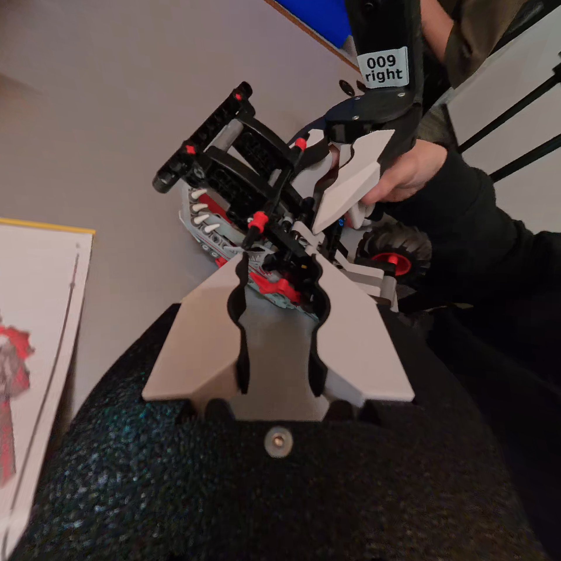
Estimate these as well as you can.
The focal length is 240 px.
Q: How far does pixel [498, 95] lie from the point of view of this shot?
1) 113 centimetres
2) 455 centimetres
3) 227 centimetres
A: 3)
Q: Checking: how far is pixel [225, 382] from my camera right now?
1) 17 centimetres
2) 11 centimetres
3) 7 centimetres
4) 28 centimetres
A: 3)
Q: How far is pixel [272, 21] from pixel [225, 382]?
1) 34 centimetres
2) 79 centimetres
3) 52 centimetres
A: 3)
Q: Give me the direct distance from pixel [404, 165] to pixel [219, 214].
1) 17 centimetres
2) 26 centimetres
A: 1)
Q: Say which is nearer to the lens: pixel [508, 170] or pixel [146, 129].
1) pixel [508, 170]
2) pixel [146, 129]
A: 2)
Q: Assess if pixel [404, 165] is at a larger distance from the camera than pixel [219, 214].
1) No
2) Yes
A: 2)
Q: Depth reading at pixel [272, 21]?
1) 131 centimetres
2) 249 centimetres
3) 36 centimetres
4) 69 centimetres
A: 3)
